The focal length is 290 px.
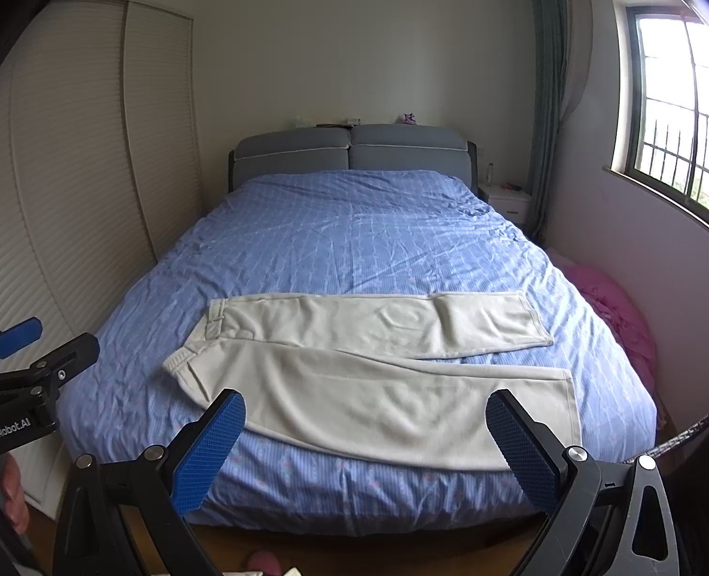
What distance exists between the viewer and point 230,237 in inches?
47.92

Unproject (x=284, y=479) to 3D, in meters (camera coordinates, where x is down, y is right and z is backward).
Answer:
(0.334, -0.127, -0.422)

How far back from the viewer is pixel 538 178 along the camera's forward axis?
182.7 centimetres

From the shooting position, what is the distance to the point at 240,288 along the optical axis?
2.819 ft

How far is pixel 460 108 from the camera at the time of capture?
192.1 cm

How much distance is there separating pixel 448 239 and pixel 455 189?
2.535 ft

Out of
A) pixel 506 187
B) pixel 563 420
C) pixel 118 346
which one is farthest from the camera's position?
pixel 506 187

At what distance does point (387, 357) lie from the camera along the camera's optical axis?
60.1 centimetres

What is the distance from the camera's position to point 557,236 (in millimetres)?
1832

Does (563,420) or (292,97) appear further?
(292,97)

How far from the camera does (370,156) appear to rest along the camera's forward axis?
6.268 feet

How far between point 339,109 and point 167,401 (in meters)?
2.250

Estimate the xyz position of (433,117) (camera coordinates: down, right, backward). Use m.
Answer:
(-1.380, 0.619, -1.997)

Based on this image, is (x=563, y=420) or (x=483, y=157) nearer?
(x=563, y=420)

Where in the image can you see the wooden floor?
(330, 558)

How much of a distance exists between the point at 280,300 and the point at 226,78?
2.252 metres

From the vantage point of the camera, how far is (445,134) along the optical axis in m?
1.899

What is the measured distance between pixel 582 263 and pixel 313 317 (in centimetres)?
187.8
